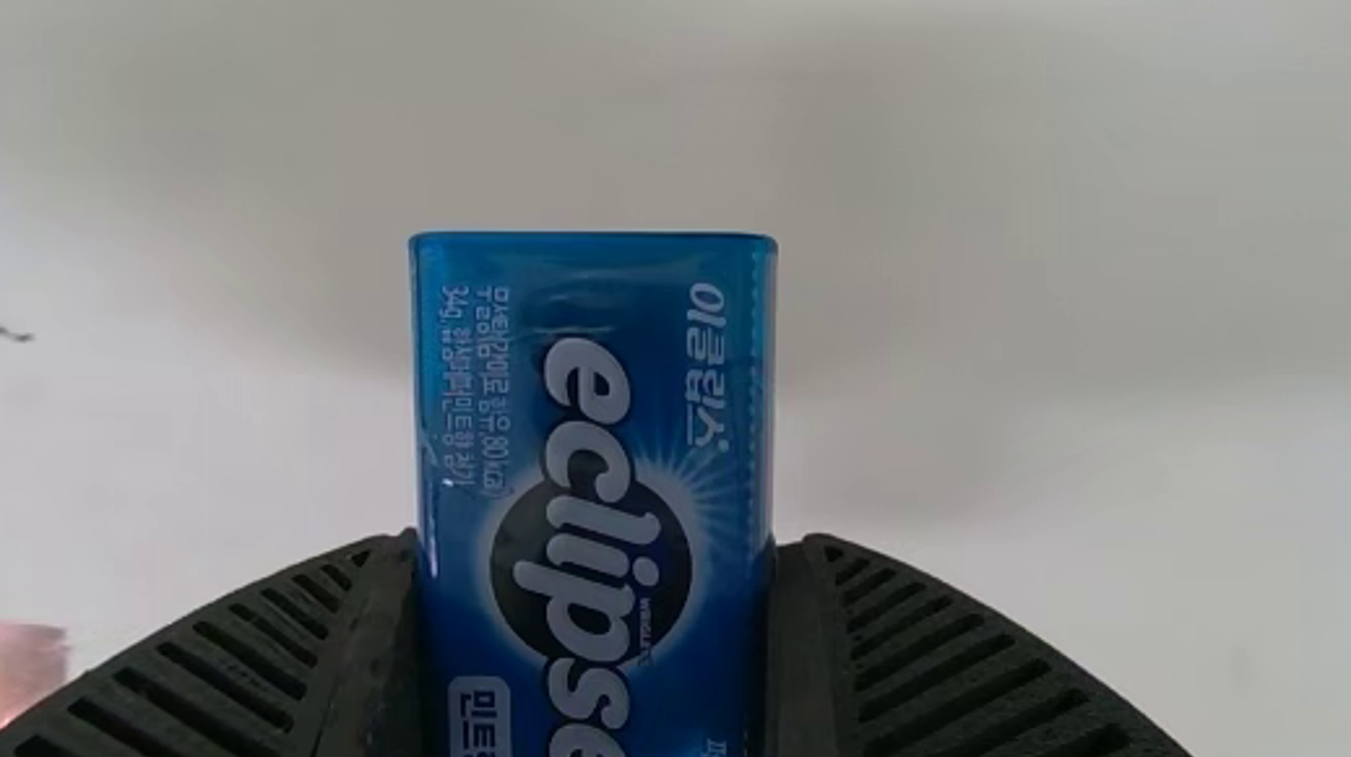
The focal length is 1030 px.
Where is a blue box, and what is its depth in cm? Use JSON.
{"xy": [594, 368], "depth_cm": 10.1}
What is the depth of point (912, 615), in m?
0.100
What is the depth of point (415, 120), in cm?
18.5
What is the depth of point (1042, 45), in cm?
18.0
